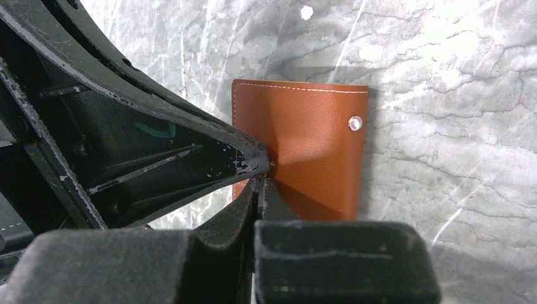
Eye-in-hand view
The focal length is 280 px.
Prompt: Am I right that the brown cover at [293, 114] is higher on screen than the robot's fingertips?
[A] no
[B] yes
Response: [B]

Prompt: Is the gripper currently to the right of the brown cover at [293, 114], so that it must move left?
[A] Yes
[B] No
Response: [B]

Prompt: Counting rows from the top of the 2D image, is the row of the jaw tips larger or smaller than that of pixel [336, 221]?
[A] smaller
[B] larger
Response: [A]

